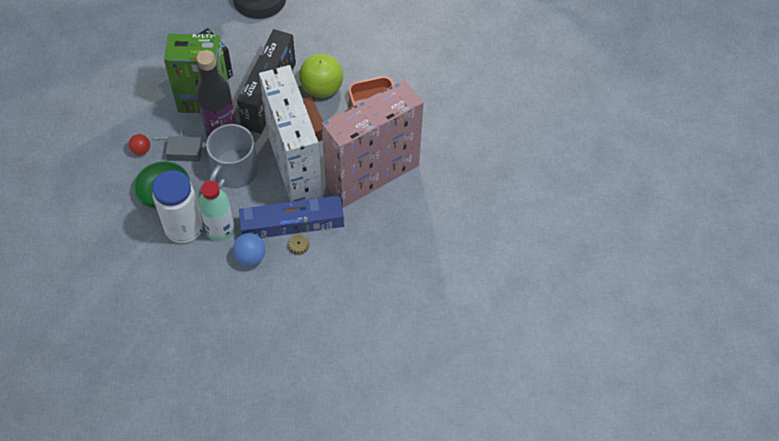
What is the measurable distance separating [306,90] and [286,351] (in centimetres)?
51.7

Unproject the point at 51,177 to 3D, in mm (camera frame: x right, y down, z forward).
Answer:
(-617, -78, 1948)

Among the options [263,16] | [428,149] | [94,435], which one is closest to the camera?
[94,435]

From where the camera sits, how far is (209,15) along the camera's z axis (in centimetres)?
214.1

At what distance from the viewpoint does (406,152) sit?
74.83 inches

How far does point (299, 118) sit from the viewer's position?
1.783 meters

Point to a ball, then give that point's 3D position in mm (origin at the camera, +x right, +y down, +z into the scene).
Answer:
[139, 144], at (-457, -138, 1943)

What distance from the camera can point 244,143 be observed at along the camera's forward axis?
6.403 feet

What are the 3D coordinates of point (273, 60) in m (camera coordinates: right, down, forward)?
(-0.215, -0.297, 1.974)

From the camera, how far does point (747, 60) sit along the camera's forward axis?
82.88 inches

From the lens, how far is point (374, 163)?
1.862 meters

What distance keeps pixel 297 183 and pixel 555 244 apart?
470 millimetres

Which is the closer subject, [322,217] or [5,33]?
[322,217]

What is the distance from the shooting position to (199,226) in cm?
187.3

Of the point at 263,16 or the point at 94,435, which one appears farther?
the point at 263,16

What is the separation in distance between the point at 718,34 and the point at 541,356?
803 millimetres

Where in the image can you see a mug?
(230,151)

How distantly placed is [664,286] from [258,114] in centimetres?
78.7

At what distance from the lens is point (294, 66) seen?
2.078 meters
